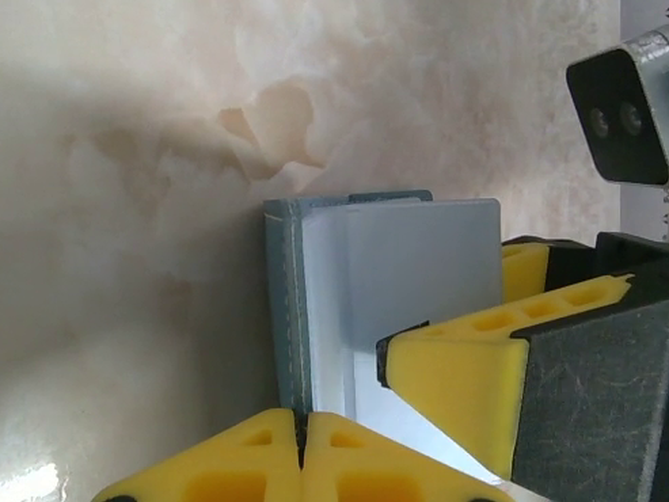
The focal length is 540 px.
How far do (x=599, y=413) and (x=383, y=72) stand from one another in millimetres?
135

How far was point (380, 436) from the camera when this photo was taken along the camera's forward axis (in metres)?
0.08

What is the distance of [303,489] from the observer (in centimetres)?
6.6

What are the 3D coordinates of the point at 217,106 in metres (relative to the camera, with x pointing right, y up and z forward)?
(-0.030, 0.037, 0.136)

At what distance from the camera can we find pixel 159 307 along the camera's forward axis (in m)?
0.12

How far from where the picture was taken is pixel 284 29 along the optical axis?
6.12 inches

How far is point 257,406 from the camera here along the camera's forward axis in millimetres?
152

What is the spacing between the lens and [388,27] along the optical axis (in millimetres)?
204

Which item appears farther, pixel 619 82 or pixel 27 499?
pixel 619 82

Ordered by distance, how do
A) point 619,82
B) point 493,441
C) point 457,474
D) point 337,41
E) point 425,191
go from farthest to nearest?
point 425,191
point 337,41
point 619,82
point 493,441
point 457,474

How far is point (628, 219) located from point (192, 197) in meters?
0.68

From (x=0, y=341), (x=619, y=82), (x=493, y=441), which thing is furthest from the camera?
(x=619, y=82)

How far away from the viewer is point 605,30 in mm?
535

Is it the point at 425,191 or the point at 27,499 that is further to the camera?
the point at 425,191

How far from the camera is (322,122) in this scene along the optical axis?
0.564 feet

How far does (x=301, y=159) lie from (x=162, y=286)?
62 mm

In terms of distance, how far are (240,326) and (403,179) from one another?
0.334ft

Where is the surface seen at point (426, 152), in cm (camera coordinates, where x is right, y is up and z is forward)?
(3.9, 4.2, 23.2)

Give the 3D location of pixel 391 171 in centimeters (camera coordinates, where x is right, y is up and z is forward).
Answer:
(2.2, 3.1, 20.8)

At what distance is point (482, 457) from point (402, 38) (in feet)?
0.51

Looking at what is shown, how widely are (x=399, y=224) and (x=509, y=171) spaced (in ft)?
0.60

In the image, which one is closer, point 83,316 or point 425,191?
point 83,316

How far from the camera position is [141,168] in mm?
118
